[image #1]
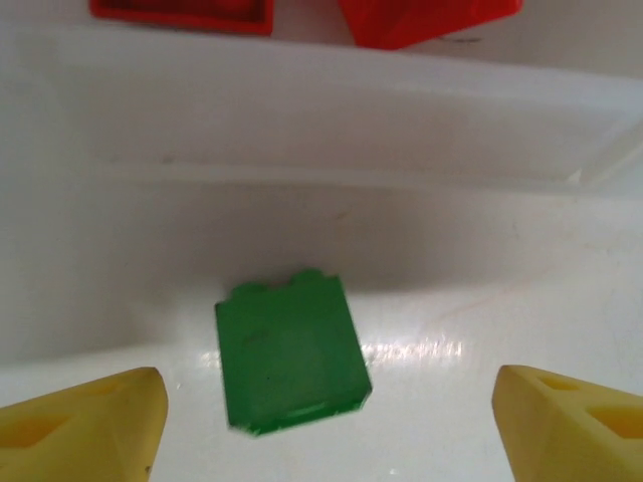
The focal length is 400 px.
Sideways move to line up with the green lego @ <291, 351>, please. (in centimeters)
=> 0.9 centimetres to the left
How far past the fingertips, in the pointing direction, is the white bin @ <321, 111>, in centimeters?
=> Approx. 3.4 centimetres
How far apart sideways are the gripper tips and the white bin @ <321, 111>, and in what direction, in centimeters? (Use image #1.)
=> 0.2 centimetres to the left
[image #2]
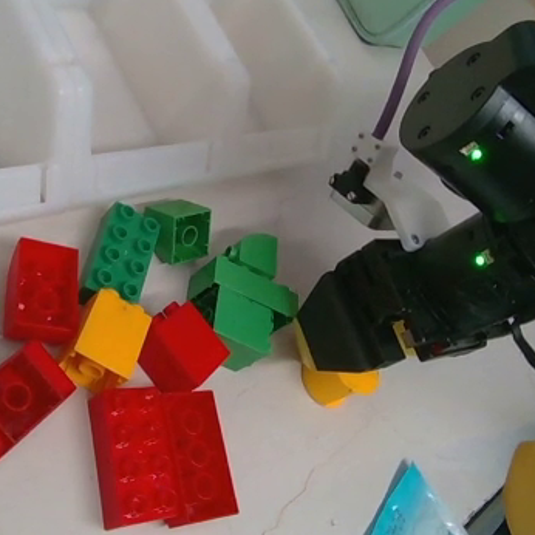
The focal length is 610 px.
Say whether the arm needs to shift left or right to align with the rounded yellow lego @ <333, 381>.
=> Right
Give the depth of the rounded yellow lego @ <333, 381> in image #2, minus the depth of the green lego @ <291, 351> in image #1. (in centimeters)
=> 28.4 centimetres
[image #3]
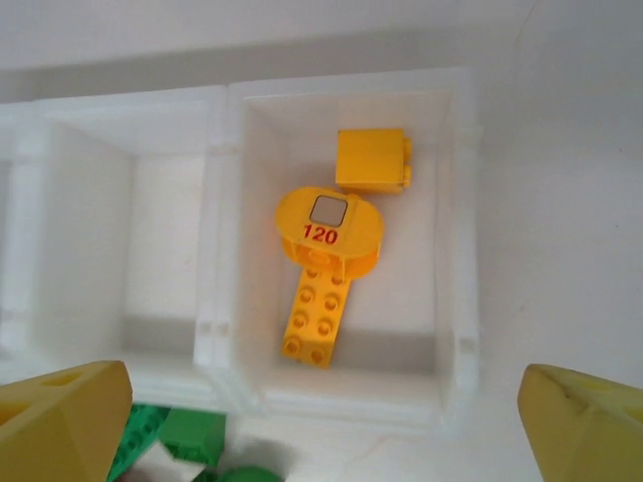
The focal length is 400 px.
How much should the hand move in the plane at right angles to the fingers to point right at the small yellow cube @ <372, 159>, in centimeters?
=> 2.7 centimetres to the right, then 1.2 centimetres up
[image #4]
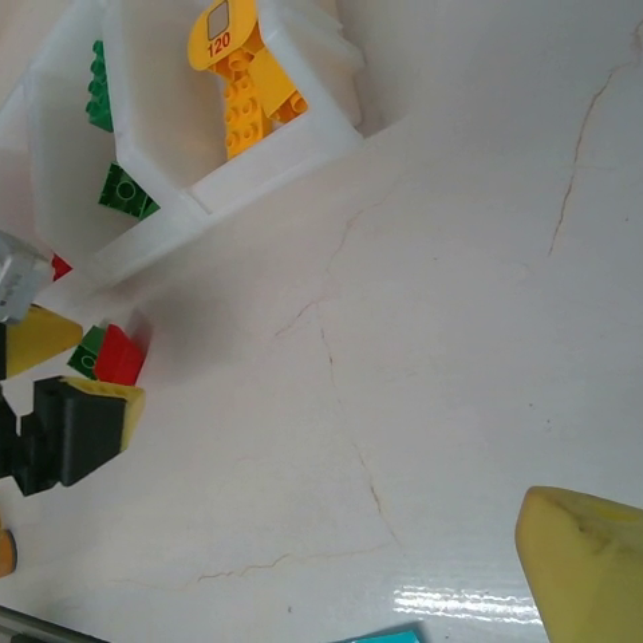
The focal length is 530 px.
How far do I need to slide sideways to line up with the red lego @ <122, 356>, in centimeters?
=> 10.4 centimetres to the left
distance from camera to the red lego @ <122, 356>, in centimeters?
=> Approx. 41.2 centimetres
